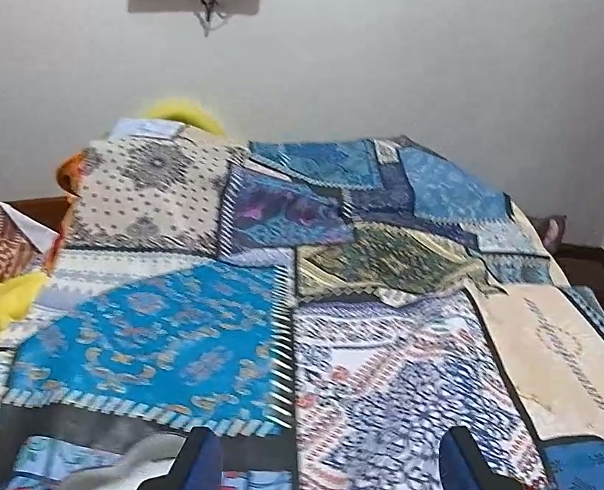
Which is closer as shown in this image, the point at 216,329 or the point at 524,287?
the point at 216,329

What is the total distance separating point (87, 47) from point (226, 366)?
1353 millimetres

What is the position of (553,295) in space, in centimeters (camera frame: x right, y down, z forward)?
(29.5, 5.0, 47.0)

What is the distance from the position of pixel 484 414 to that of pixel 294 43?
1.37 m

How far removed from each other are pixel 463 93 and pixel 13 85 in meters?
1.59

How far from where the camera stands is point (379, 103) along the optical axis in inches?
60.39

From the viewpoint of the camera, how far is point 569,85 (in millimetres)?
1569

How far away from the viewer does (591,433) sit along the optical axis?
0.832ft

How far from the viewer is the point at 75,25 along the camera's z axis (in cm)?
120.6

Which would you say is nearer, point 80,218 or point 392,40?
point 80,218

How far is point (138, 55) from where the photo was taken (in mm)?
1308

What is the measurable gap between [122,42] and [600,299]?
2237 millimetres

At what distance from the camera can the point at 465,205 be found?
2.586ft

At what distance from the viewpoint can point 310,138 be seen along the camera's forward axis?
5.123ft

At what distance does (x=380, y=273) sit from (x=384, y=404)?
0.740ft

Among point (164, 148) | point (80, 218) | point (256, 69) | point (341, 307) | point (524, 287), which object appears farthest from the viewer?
point (256, 69)

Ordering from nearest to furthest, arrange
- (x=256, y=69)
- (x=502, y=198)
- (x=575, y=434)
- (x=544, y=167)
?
(x=575, y=434)
(x=502, y=198)
(x=256, y=69)
(x=544, y=167)

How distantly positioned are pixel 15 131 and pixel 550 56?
199.8 cm

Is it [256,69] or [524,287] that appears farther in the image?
[256,69]

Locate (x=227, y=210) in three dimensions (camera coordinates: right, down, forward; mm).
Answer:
(-110, -53, 667)

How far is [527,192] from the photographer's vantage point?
1.81 metres

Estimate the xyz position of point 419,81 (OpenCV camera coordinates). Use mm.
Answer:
(406, -598, 1508)

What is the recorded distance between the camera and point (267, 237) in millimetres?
666
